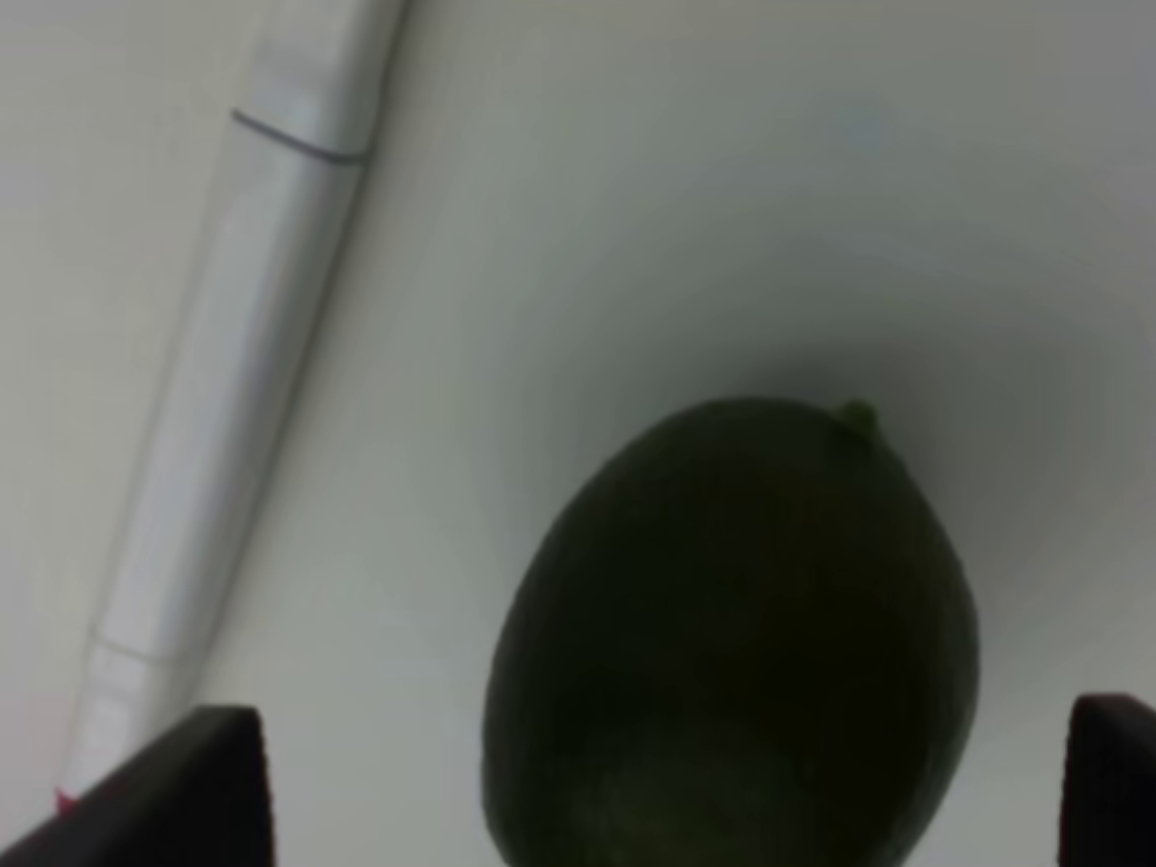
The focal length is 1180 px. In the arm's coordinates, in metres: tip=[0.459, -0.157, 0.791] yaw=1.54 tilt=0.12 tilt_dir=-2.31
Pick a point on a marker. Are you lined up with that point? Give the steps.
Marker: at (225, 404)
Where the gripper would land: (676, 720)
Offset right in the picture ≈ -0.075 m
Offset up in the picture ≈ 0.017 m
Picture right, in the arm's axes = (cos(yaw), sin(yaw)) = (cos(1.54), sin(1.54)) = (0.031, 1.000)
Picture up, in the arm's axes = (-sin(yaw), cos(yaw)) = (-1.000, 0.031)
Move = offset right × picture right + offset up × picture up = -0.075 × (0.031, 1.000) + 0.017 × (-1.000, 0.031) = (-0.019, -0.074) m
New position = tip + move = (0.459, -0.157) + (-0.019, -0.074) = (0.440, -0.231) m
Distance to move = √((-0.019)² + (-0.074)²) = 0.076 m
Lined up (within 0.02 m)? 0.076 ≥ 0.02, so no
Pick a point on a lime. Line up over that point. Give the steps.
Lime: at (731, 663)
Where the gripper would land: (676, 720)
Offset right in the picture ≈ 0.006 m
Offset up in the picture ≈ 0.005 m
Picture right, in the arm's axes = (cos(yaw), sin(yaw)) = (cos(1.54), sin(1.54)) = (0.031, 1.000)
Picture up, in the arm's axes = (-sin(yaw), cos(yaw)) = (-1.000, 0.031)
Move = offset right × picture right + offset up × picture up = 0.006 × (0.031, 1.000) + 0.005 × (-1.000, 0.031) = (-0.005, 0.006) m
New position = tip + move = (0.459, -0.157) + (-0.005, 0.006) = (0.454, -0.151) m
Distance to move = √((-0.005)² + 0.006²) = 0.008 m
Already lined up (within 0.02 m)? 0.008 < 0.02, so yes
